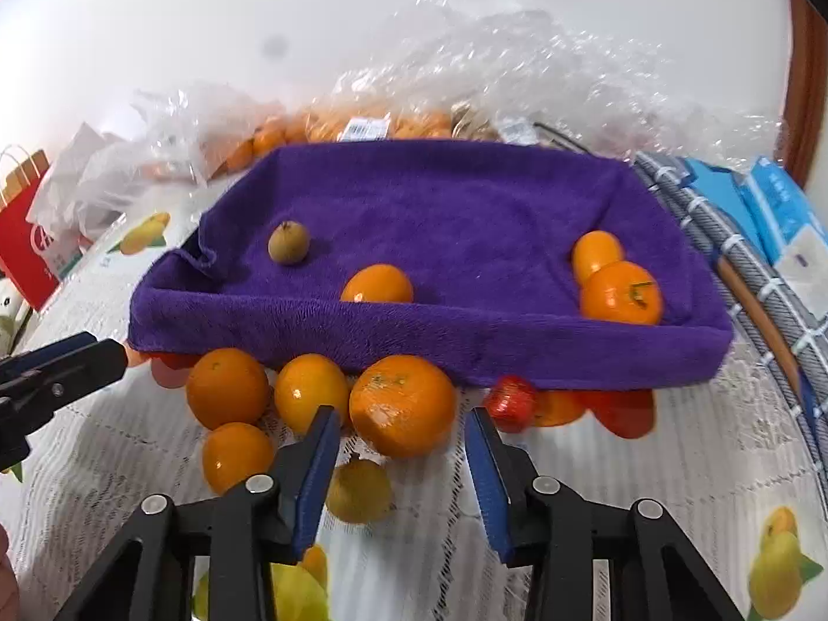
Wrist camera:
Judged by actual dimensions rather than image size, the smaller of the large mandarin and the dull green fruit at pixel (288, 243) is the dull green fruit.
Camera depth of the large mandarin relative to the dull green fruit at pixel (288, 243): closer.
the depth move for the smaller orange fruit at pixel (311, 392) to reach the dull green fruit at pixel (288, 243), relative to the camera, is farther
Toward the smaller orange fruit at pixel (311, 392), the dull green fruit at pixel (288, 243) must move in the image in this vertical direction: down.
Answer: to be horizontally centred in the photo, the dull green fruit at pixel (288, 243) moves right.
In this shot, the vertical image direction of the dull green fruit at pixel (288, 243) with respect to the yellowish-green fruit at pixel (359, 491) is up.
